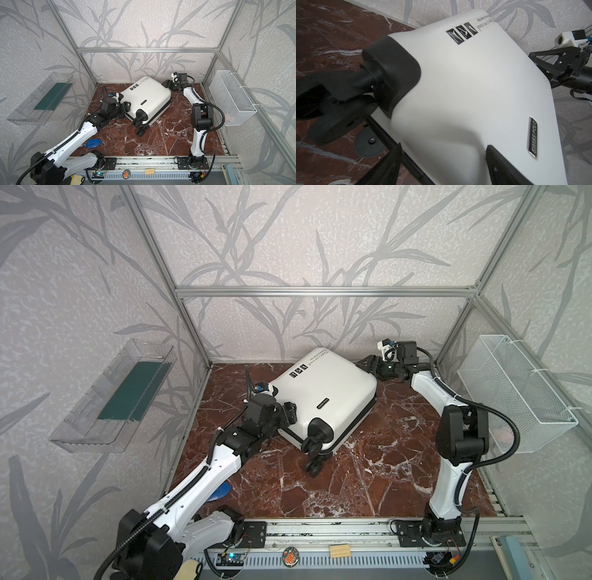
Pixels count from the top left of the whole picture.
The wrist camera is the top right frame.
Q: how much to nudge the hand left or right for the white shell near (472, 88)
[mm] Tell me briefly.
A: Measured left/right from the fingertips, the white shell near (472, 88) sits 37 mm right.
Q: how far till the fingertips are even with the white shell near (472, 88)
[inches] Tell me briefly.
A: To be level with the white shell near (472, 88), the gripper must still advance 2.2 in.
